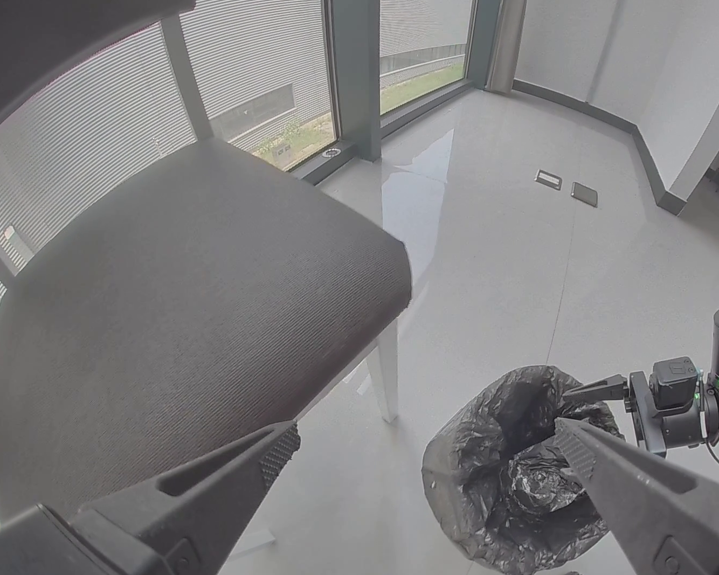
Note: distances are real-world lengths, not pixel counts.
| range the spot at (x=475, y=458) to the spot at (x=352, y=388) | 33 centimeters |
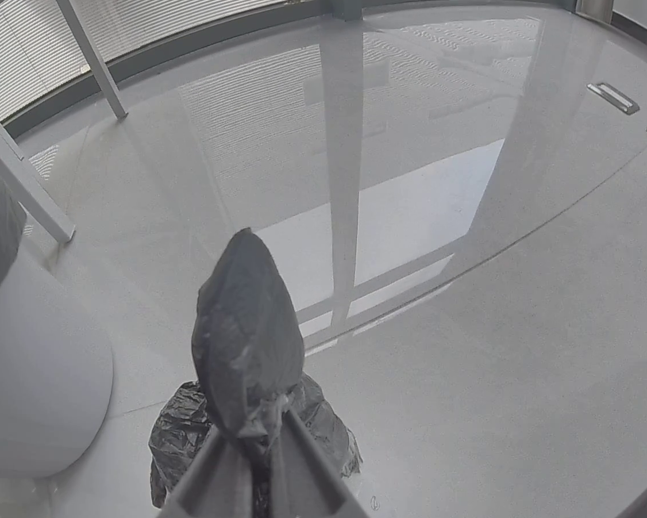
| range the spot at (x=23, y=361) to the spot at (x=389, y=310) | 27 centimeters |
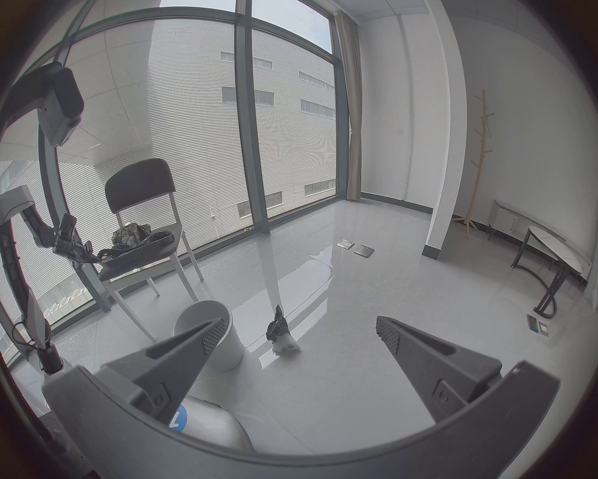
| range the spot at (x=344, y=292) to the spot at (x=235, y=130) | 147 centimeters |
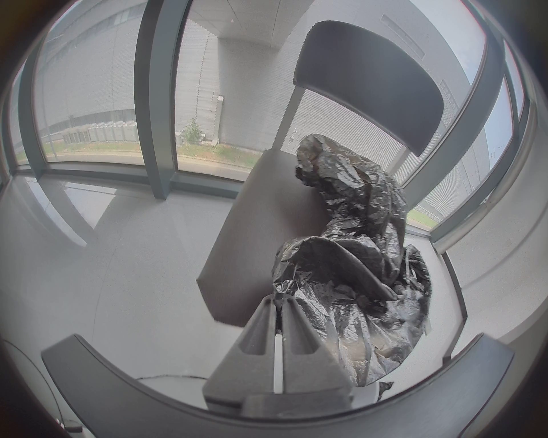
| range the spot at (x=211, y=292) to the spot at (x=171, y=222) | 61 centimeters |
